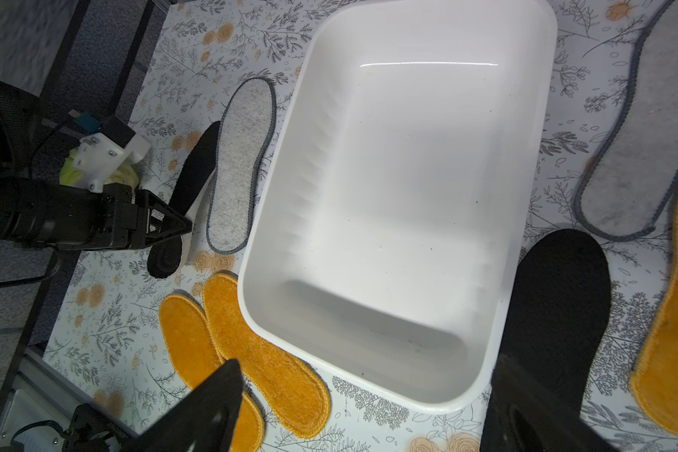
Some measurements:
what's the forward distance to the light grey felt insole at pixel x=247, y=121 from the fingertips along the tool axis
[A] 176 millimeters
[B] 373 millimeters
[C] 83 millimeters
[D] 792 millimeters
[B]
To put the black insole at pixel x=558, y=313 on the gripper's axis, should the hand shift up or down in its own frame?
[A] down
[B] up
[A]
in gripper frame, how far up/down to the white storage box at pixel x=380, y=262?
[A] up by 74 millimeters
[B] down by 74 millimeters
[B]
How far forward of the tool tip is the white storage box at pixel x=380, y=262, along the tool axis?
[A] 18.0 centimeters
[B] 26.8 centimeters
[A]
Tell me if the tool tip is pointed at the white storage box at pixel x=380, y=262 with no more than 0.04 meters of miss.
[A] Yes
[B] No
[B]
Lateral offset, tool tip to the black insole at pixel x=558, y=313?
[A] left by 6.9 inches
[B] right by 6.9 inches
[B]
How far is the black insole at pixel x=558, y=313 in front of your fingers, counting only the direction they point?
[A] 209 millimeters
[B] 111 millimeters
[B]
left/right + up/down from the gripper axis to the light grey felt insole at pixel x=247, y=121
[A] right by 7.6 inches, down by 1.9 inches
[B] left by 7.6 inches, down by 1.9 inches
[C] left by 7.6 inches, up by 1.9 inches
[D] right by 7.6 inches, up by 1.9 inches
[C]
